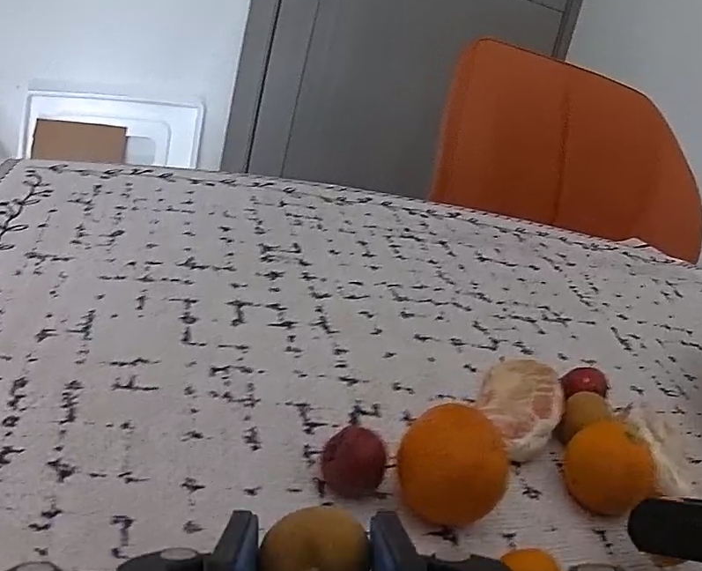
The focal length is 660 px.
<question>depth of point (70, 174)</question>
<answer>44 cm</answer>
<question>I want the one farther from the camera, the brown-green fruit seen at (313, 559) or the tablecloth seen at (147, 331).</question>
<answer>the tablecloth</answer>
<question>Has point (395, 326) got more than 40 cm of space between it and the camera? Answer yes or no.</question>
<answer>no</answer>
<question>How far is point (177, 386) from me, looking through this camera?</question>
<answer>24 cm</answer>
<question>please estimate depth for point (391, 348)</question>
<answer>31 cm</answer>
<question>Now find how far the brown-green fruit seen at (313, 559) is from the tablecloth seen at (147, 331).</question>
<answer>18 cm</answer>
